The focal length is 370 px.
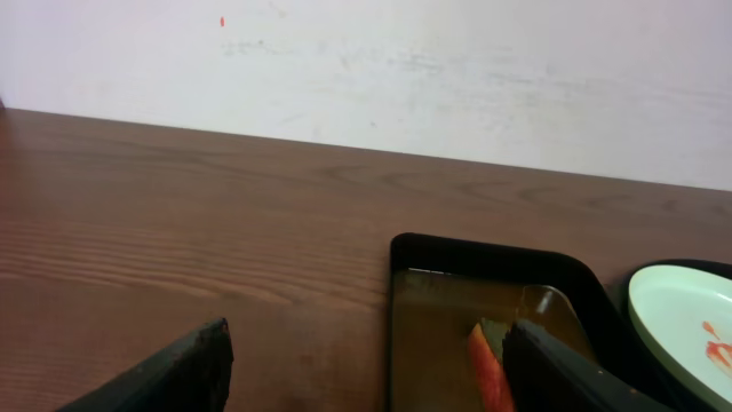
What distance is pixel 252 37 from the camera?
0.52 m

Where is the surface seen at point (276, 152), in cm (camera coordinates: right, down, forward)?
(-13.8, -8.1, 55.4)

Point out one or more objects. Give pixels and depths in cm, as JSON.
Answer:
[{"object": "wall", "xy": [459, 69], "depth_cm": 53.8}]

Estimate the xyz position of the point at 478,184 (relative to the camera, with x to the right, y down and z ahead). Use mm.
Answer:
(161, -33, 548)

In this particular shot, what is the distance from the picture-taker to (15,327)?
0.857ft

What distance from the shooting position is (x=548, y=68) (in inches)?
21.19

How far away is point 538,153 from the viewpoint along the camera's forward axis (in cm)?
61.1

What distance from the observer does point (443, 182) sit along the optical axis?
0.54m

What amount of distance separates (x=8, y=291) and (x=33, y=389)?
10.5cm

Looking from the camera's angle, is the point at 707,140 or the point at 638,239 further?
the point at 707,140

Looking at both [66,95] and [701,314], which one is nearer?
[701,314]

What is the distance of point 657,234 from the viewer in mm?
492

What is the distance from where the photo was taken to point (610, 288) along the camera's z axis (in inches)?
15.00

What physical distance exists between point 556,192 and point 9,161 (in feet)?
2.38

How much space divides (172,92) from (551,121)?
0.59m

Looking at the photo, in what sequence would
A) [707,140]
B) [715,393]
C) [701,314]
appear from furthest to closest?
[707,140], [701,314], [715,393]

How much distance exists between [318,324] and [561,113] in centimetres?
49.9

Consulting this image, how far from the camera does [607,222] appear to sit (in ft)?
1.65
